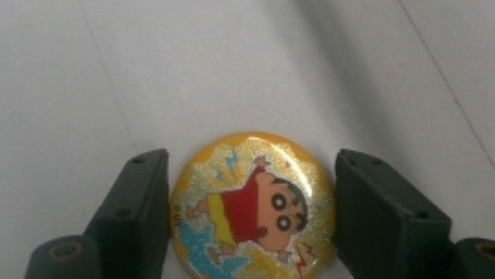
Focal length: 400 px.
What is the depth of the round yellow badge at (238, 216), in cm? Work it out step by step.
Real span ≈ 3.6 cm
Endpoints: (171, 216), (334, 216)
Span in pixels = 334 - 171 = 163 px
Distance from the camera = focal length * real span / span in pixels = 400 * 3.6 / 163 = 8.8 cm
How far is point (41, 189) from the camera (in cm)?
11.1
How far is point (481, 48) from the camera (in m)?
0.119
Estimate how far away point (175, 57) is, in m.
0.119
